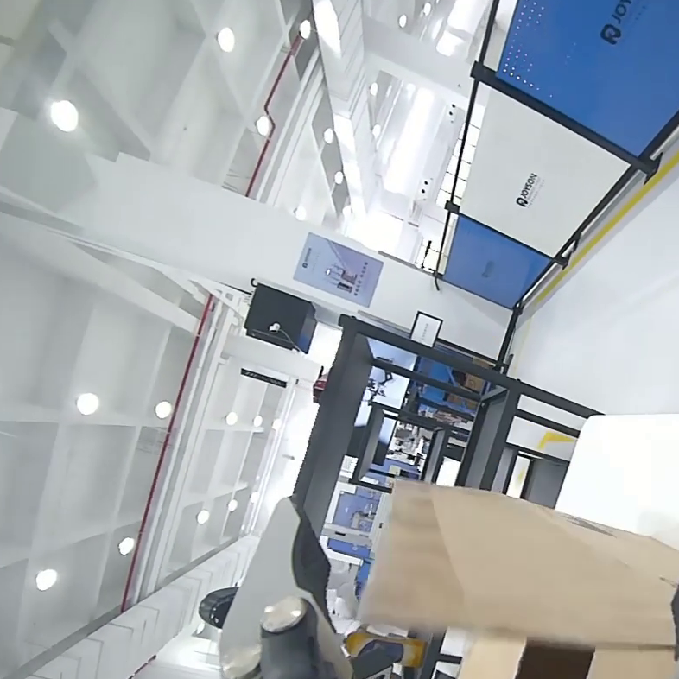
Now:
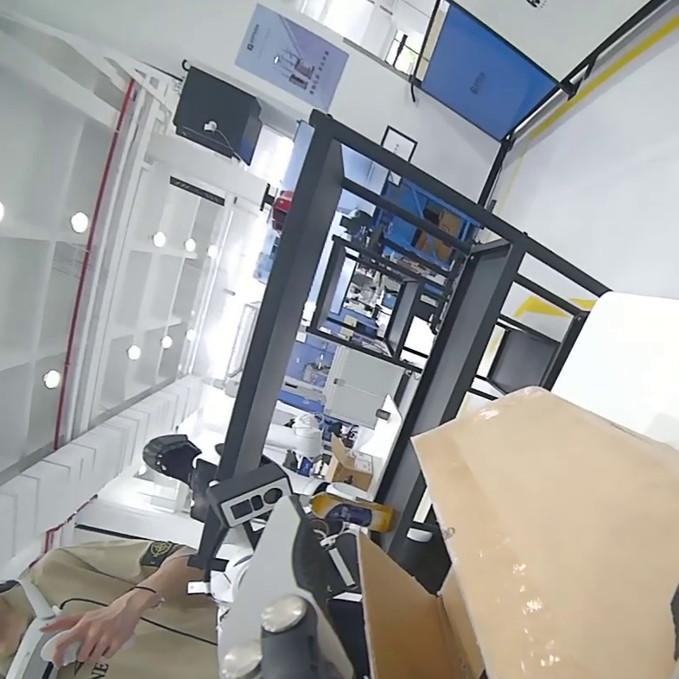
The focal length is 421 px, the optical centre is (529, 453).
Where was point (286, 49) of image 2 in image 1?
[334, 264]
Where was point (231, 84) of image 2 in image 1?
[291, 294]
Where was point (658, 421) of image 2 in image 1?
[640, 519]
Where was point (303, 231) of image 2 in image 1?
[337, 399]
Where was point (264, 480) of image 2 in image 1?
hidden
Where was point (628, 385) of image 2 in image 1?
[614, 491]
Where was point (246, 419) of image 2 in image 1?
hidden
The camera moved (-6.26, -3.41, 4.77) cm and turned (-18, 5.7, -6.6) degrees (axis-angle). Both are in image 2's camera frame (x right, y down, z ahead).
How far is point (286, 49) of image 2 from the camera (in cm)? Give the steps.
Same point in image 1: (334, 264)
Lens distortion: too large to triangulate
Depth: about 275.8 cm
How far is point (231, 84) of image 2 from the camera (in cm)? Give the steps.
Same point in image 1: (291, 294)
Lens distortion: too large to triangulate
Depth: about 282.3 cm
